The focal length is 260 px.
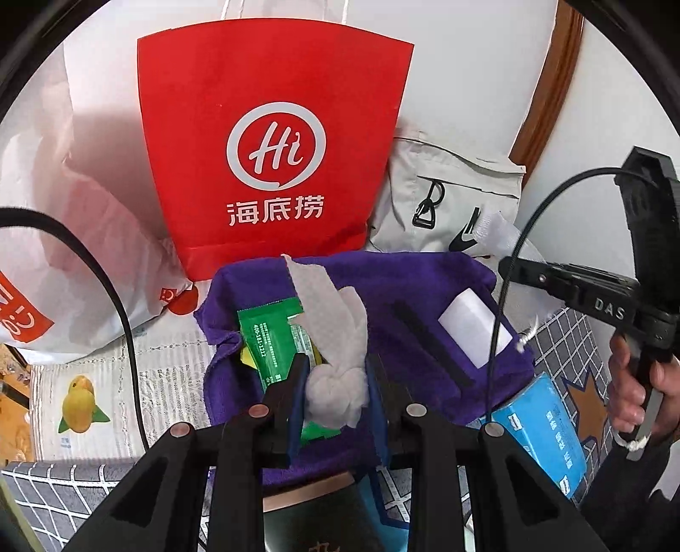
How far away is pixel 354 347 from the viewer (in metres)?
0.12

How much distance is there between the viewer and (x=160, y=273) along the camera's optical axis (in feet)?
0.80

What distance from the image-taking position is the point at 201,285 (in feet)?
0.93

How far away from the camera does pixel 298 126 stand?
180mm

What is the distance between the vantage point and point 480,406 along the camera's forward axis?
0.674 ft

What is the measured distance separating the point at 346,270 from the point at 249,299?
0.376 ft

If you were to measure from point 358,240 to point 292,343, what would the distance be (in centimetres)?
16.4

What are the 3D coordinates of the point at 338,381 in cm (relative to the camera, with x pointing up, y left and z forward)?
(-3.7, -0.1, 10.7)

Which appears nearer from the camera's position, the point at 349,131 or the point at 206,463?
the point at 206,463

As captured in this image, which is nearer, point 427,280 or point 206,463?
point 206,463

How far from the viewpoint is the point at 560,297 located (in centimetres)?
12.0

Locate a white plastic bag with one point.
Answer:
(47,240)

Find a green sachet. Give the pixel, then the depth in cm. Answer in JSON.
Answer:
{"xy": [268, 340], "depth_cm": 20.6}

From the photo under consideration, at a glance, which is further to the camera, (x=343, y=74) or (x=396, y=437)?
(x=343, y=74)

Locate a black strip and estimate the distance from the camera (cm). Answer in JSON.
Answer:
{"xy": [429, 343], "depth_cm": 28.1}

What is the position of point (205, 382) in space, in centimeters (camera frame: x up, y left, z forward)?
(-6.8, 10.2, 17.7)

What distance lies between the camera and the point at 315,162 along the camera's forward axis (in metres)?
0.21

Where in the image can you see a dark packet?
(318, 522)

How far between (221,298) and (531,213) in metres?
0.73

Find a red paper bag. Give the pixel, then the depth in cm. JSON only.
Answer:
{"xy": [271, 139], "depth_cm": 18.2}

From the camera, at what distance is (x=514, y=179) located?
0.36 meters

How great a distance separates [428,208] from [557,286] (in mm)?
212

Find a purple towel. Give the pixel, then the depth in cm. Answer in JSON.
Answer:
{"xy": [416, 294], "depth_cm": 32.4}
